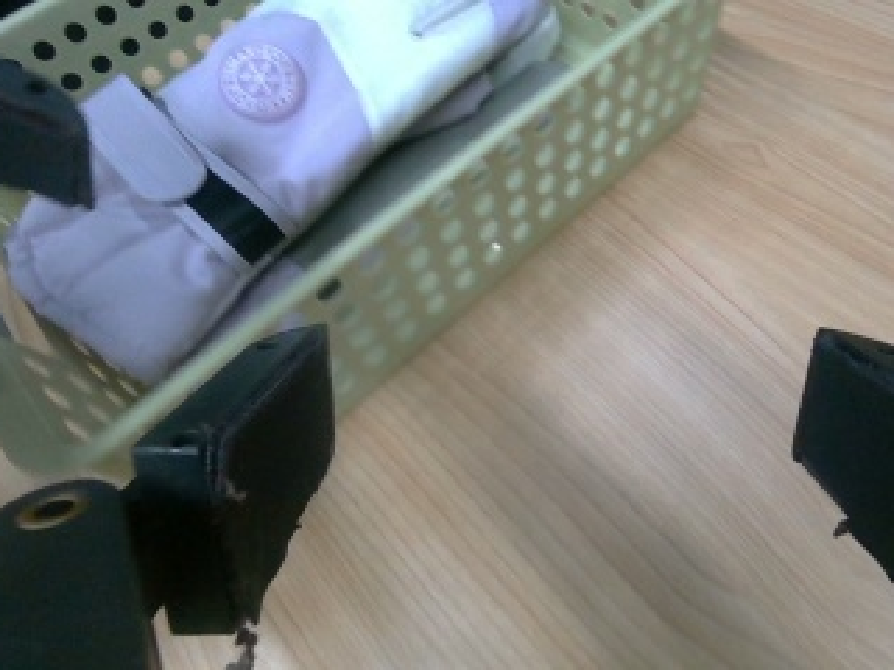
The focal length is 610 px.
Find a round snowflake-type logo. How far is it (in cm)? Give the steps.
Pixel: (261, 76)
Edges: (219, 82), (303, 82)
Size in the image = 303 - 219 = 84 px
Physical size ≈ 3.0 cm
Distance from the camera = focal length · physical size / size in the image = 610 · 3.0 / 84 = 21.8 cm
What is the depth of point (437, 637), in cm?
19.5
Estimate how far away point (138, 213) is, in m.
0.212
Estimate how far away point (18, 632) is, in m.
0.047
